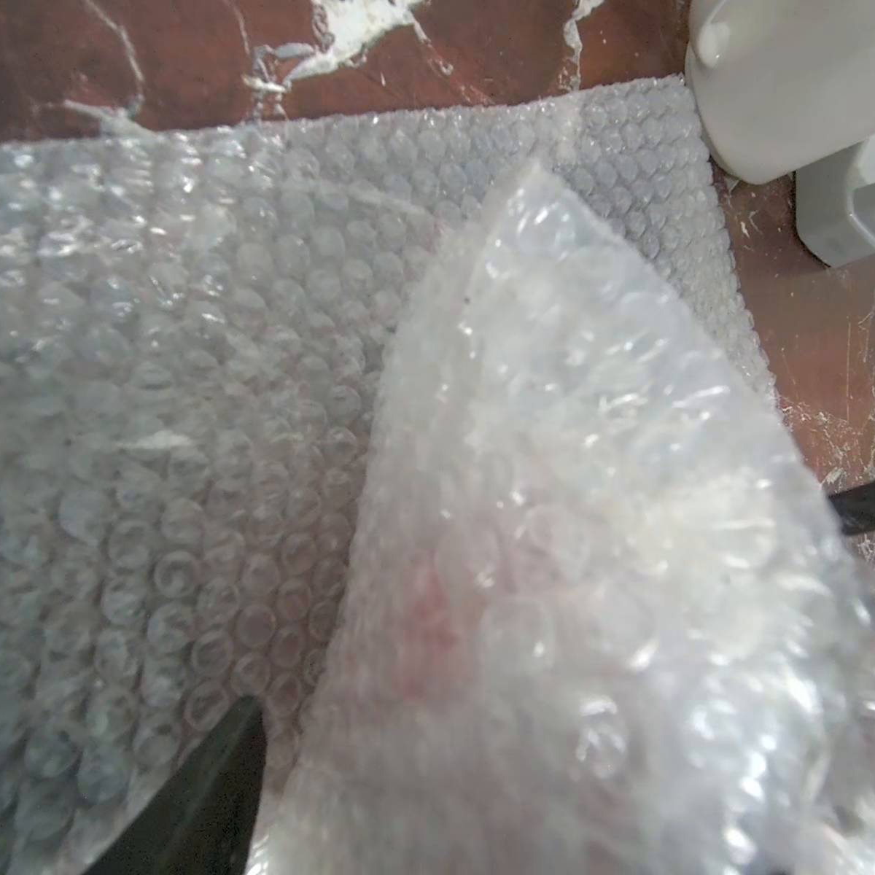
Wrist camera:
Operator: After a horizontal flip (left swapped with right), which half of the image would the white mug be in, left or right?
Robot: left
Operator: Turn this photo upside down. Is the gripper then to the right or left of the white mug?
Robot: right
